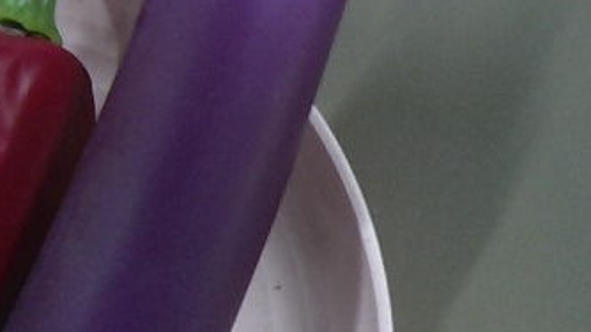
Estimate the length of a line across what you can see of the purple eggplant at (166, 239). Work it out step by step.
Actual size ≈ 3.7 cm
Endpoints: (68, 192), (248, 279)
Apparent size = √((248 − 68)² + (279 − 192)²) = 200 px
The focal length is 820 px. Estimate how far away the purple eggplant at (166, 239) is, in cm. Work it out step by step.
Depth = focal length × actual size / apparent size = 820 × 3.7 / 200 = 15.2 cm
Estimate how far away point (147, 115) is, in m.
0.15
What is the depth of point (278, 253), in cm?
19.3
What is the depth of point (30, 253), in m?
0.17
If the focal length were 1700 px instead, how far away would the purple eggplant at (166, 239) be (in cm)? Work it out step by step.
Depth = focal length × actual size / apparent size = 1700 × 3.7 / 200 = 31.4 cm
